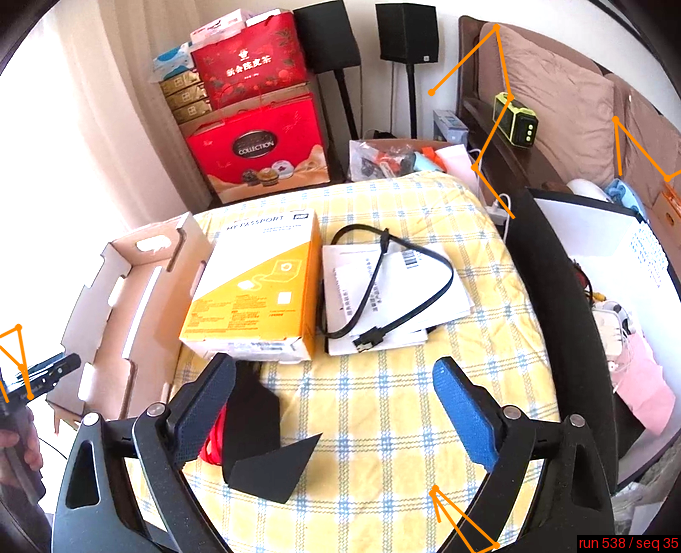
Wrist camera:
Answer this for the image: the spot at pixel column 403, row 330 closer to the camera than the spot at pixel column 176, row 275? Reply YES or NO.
YES.

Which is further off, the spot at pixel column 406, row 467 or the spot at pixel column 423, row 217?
spot at pixel column 423, row 217

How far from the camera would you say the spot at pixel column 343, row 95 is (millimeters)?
673

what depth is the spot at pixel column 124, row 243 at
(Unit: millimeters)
282

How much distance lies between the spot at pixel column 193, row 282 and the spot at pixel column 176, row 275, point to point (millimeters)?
31

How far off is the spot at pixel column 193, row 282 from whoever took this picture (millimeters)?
257

